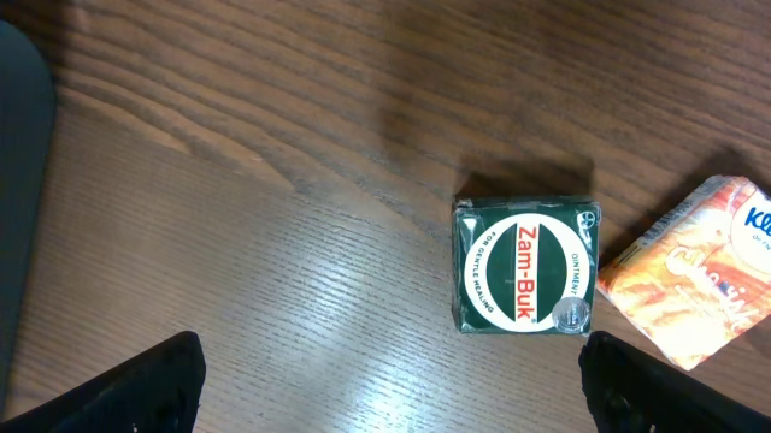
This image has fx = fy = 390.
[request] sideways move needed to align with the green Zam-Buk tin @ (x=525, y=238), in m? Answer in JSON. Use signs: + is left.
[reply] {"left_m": -0.061}
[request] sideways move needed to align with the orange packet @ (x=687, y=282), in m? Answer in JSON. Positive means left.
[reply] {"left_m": -0.129}
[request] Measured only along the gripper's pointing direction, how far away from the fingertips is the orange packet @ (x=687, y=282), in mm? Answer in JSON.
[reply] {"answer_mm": 67}
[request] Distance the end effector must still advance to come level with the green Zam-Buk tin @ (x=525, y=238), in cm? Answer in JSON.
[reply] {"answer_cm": 8.0}
